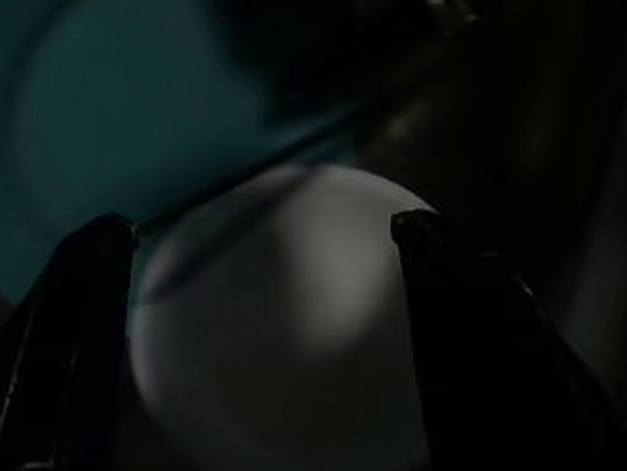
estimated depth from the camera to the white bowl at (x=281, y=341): 12.9 inches
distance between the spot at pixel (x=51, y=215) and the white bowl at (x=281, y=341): 4.3 inches
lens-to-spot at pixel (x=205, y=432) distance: 12.3 inches
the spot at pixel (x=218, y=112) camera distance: 13.0 inches
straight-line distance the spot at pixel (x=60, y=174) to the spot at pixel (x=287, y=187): 4.0 inches
